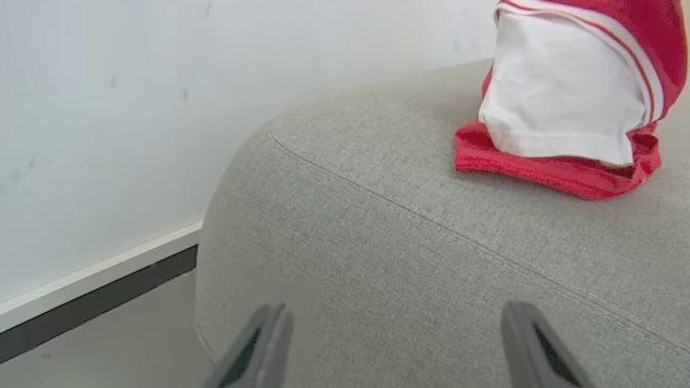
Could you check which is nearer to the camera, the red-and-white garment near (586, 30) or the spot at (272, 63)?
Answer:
The red-and-white garment near (586, 30) is nearer the lens.
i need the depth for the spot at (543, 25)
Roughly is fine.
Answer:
The camera is 36 centimeters from the spot at (543, 25).
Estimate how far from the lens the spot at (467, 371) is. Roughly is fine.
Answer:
Depth: 32 centimeters.
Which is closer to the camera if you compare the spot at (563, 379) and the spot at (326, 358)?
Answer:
The spot at (563, 379), it seems.
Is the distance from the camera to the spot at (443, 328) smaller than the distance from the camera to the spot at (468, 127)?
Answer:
Yep.
